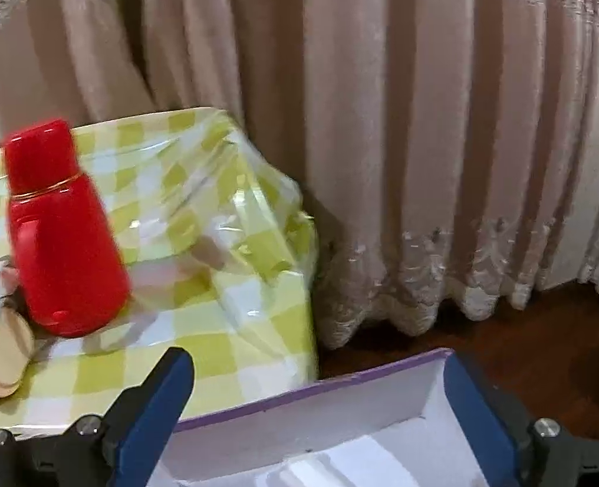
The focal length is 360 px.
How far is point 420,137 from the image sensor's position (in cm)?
77.2

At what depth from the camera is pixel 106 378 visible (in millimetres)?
299

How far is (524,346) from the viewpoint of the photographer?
1.047m

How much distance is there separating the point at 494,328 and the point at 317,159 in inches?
34.85

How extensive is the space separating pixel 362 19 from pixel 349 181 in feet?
1.150

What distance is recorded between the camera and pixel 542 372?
3.093ft

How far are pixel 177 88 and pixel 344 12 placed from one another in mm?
368

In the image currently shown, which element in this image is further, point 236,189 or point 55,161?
point 236,189

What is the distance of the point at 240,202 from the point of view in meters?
0.441

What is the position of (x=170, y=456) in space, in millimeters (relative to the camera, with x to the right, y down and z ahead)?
(-116, 184, 263)

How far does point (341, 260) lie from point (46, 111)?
0.783m

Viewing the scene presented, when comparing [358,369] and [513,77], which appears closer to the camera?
[513,77]

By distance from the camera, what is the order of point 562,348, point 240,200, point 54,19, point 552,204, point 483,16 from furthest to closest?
point 562,348, point 552,204, point 483,16, point 54,19, point 240,200

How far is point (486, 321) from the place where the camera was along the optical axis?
3.805ft

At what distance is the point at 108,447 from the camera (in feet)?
0.212

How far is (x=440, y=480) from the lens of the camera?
294mm

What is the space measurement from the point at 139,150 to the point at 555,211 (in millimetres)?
1225

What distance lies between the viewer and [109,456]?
0.063 metres

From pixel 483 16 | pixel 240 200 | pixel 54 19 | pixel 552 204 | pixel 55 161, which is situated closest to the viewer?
pixel 55 161

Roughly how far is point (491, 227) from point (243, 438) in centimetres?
90.4

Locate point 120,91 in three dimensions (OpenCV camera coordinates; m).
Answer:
(-0.373, -0.314, 0.641)

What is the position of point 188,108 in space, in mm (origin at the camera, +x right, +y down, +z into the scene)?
(-238, -287, 713)

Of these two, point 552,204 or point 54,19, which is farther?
point 552,204
